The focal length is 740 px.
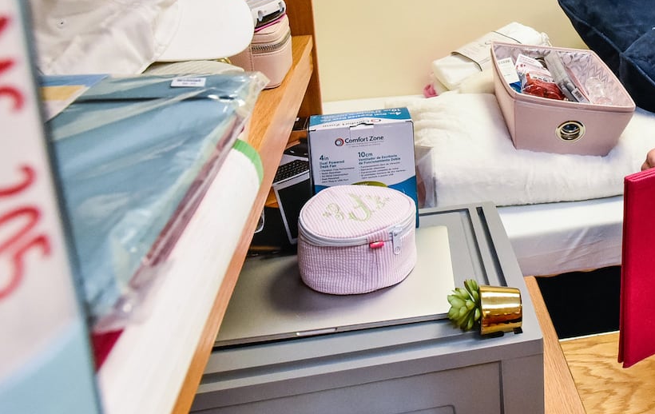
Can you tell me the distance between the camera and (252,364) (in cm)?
93

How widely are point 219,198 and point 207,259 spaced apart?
0.14 feet

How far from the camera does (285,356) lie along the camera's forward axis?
0.94 metres

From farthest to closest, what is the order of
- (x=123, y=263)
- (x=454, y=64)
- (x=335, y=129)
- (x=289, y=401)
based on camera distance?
(x=454, y=64) > (x=335, y=129) > (x=289, y=401) > (x=123, y=263)

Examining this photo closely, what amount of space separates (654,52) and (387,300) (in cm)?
123

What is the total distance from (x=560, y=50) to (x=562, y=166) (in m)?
0.44

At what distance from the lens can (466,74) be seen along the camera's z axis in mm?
2103

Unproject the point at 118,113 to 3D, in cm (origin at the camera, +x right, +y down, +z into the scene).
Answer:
(-9, -4, 35)

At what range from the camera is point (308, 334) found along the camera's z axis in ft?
3.22

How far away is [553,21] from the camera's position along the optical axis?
2.45 metres

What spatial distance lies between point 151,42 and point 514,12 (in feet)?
6.63

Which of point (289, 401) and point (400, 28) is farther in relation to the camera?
point (400, 28)

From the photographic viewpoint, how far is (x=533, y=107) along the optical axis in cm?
159

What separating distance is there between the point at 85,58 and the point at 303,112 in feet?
3.45

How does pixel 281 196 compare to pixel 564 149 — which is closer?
pixel 281 196

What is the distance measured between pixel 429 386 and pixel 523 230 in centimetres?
75

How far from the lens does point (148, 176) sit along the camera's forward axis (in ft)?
0.96

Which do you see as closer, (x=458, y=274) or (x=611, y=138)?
(x=458, y=274)

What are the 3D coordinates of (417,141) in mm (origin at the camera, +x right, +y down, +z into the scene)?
(214, -157, 1749)

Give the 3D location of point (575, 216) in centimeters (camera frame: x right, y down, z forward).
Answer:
(56, 2, 162)

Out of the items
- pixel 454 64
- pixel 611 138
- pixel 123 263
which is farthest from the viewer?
pixel 454 64

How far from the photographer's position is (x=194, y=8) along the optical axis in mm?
763

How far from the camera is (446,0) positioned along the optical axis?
2.40 metres
